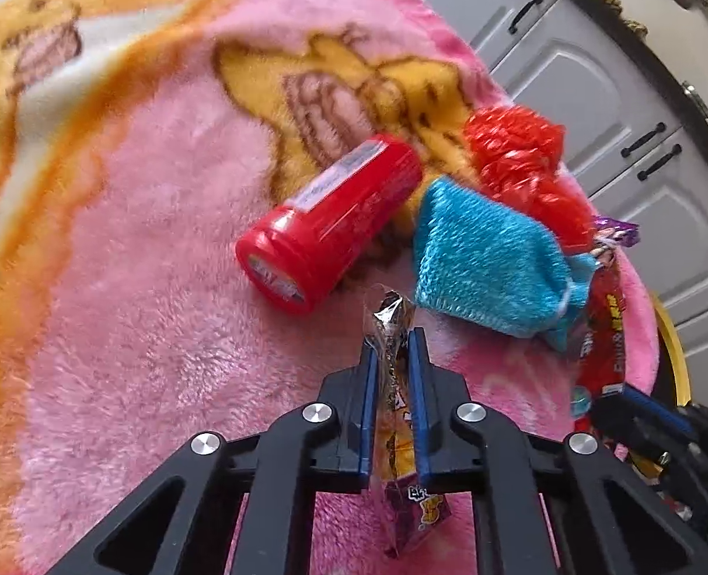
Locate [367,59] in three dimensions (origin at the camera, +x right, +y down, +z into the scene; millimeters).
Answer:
(6, -166, 225)

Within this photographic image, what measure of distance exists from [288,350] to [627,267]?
1.058 feet

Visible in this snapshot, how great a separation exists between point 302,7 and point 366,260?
230mm

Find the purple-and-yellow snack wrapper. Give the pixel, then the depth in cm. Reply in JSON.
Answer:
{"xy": [410, 495], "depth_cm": 9.9}

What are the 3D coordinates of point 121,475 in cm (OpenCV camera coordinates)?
(-7.4, 6.0, 8.4)

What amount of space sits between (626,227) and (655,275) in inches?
24.52

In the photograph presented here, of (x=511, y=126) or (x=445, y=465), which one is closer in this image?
(x=445, y=465)

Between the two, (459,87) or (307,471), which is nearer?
(307,471)

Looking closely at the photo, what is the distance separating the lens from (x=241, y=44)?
17.6cm

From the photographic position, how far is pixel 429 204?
148mm

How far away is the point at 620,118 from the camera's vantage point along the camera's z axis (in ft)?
1.797

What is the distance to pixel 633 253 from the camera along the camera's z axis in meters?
0.653

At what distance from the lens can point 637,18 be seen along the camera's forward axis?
2.163 ft

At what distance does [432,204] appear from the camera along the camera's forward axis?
145 mm

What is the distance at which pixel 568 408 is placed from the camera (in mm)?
174

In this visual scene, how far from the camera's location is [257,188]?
146mm

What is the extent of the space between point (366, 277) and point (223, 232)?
0.062 m
